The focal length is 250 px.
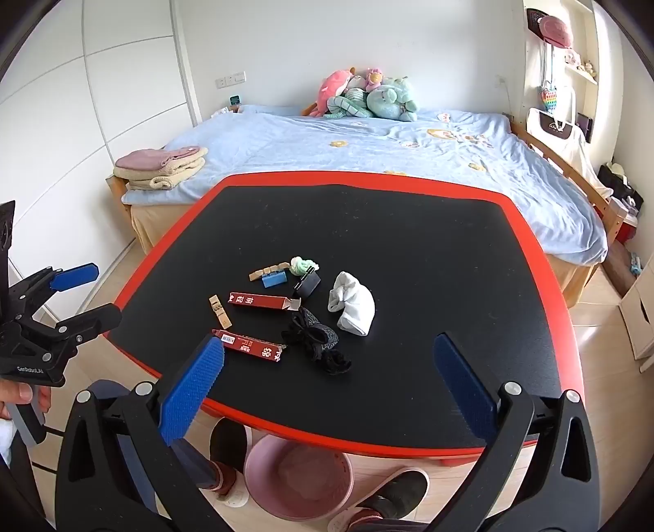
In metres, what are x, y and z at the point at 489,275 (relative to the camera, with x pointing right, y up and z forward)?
(0.230, -0.014, 0.303)

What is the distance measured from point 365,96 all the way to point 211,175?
945mm

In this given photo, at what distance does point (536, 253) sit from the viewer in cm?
32.1

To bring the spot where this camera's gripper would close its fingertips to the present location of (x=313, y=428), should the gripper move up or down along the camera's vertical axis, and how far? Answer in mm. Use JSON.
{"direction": "down", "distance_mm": 114}

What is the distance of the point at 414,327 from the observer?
26.6 centimetres

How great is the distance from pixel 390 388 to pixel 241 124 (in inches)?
52.22

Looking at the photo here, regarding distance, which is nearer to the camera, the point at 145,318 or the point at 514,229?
the point at 145,318

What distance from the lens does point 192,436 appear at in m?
0.548

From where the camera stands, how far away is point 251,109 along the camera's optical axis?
1436 mm

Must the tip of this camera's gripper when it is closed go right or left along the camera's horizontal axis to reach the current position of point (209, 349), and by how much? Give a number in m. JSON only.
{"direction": "left", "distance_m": 0.049}

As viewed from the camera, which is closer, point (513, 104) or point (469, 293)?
point (469, 293)

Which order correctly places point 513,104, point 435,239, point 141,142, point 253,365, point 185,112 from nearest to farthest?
point 253,365
point 435,239
point 513,104
point 141,142
point 185,112

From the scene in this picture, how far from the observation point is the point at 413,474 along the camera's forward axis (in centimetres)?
42.7

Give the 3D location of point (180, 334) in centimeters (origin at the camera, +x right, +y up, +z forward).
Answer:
(-19.1, -9.1, 28.0)

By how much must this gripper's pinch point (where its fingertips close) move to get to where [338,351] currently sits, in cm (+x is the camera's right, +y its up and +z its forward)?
(1.0, -5.0, 11.4)

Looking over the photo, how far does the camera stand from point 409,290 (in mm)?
303

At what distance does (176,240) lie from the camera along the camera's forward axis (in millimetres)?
432

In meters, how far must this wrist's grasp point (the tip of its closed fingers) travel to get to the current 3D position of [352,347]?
0.140

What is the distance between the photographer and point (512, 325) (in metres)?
0.244

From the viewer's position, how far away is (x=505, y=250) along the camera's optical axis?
0.336 meters

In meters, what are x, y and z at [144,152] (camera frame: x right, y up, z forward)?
(-0.742, 0.458, 0.748)

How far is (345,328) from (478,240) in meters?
0.268

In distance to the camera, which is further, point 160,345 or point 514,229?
point 514,229

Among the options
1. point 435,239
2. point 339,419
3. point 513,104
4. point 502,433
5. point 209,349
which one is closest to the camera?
point 502,433

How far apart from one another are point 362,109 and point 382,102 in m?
0.119

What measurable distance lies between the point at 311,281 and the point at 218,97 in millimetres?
1914

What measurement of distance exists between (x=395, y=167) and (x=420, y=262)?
0.467m
